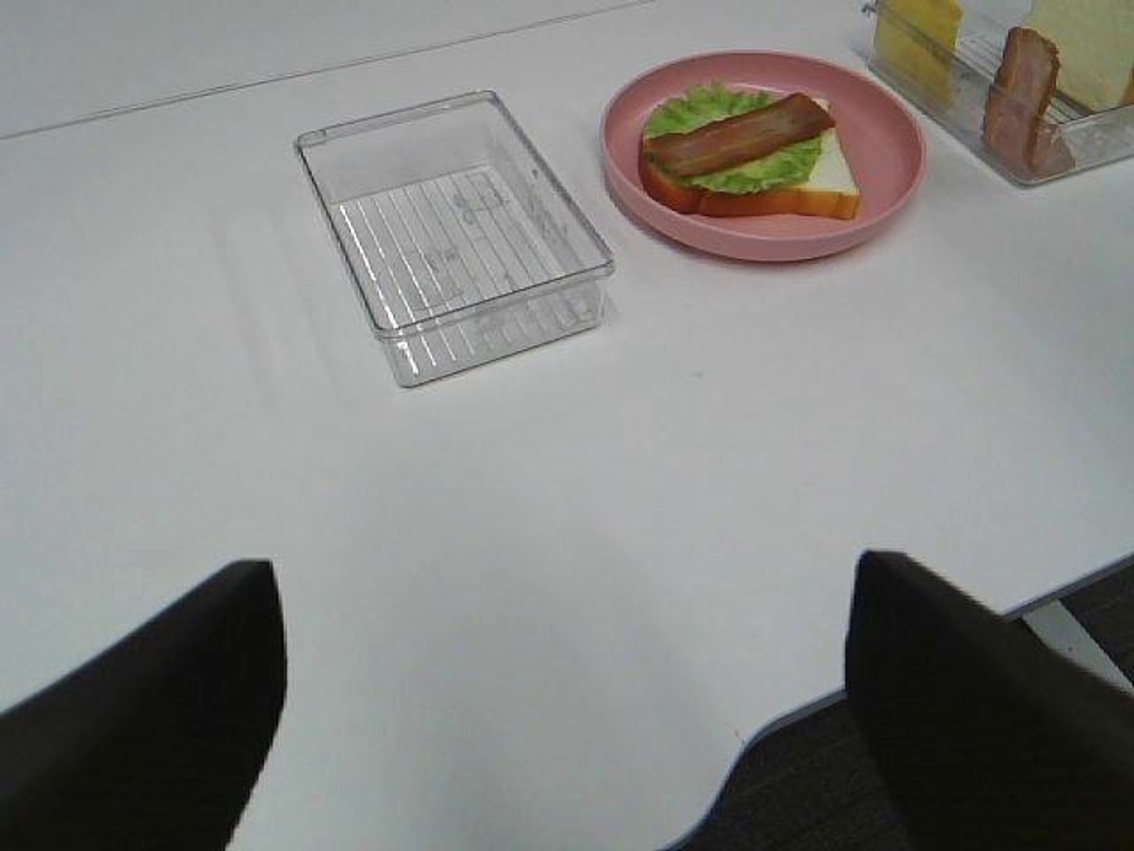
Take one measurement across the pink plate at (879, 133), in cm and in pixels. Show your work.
Physical size ≈ 20.3 cm
Edges: (605, 156), (925, 156)
Size in the image = 925 - 605 = 320 px
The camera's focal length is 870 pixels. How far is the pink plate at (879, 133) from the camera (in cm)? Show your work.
Depth = focal length * physical size / size in the image = 870 * 20.3 / 320 = 55.2 cm
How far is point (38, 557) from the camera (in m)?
0.405
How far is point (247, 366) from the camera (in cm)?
48.3
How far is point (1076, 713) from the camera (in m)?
0.078
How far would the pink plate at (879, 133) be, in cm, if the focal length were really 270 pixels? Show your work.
Depth = focal length * physical size / size in the image = 270 * 20.3 / 320 = 17.1 cm
